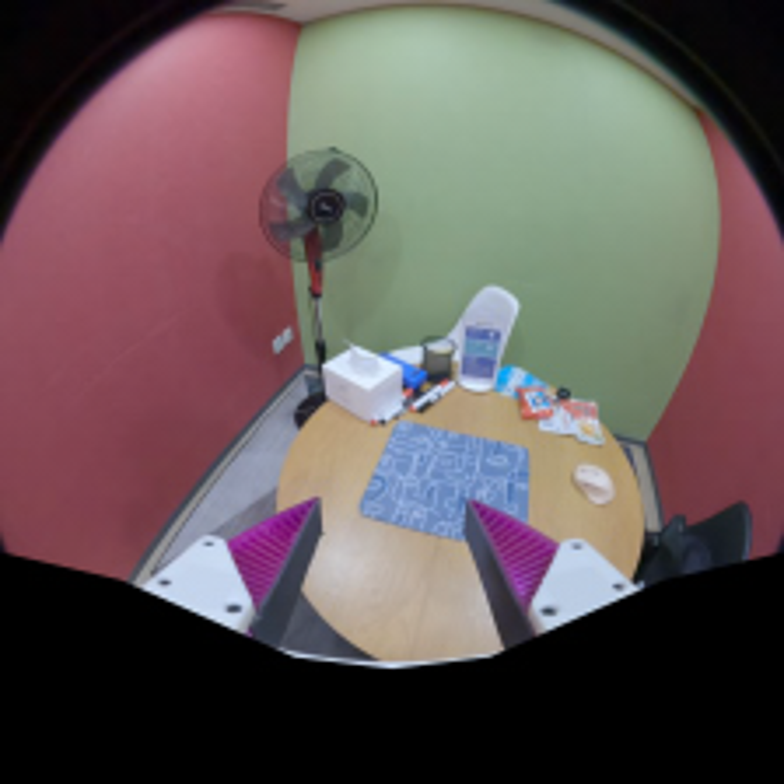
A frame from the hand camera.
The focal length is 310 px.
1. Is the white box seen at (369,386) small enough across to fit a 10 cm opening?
Nope.
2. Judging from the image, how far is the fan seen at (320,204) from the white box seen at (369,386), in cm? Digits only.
69.4
